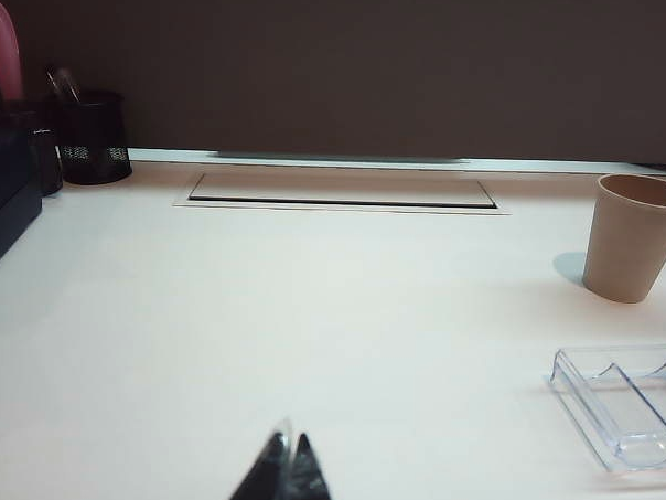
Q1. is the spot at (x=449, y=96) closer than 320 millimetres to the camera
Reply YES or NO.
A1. NO

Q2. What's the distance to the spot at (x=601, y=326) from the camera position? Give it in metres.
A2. 0.391 metres

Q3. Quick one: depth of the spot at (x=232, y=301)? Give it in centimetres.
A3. 40.5 centimetres

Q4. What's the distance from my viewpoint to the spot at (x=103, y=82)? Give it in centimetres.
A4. 64.1 centimetres

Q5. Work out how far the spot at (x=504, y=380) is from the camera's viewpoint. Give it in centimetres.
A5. 33.4 centimetres

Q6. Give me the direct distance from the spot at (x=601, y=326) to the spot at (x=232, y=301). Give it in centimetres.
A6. 29.2 centimetres

